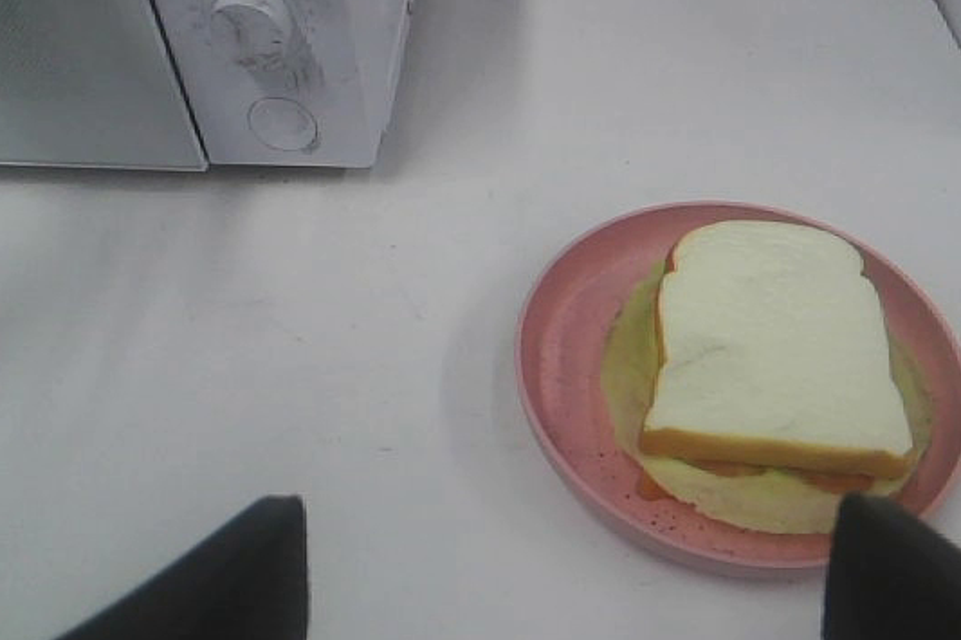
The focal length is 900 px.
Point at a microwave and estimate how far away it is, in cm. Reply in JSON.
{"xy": [188, 49], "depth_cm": 45.7}
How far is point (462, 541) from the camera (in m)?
0.384
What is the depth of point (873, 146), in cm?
57.0
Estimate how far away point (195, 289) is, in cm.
47.4
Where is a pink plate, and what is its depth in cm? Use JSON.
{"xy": [577, 298], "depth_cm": 46.1}
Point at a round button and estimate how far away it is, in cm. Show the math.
Position in the image: (280, 125)
Endpoints: (249, 124), (316, 124)
Apparent span = 316 - 249 = 67 px
Physical span ≈ 3.6 cm
Depth = focal length * physical span / apparent span = 900 * 3.6 / 67 = 48.4 cm
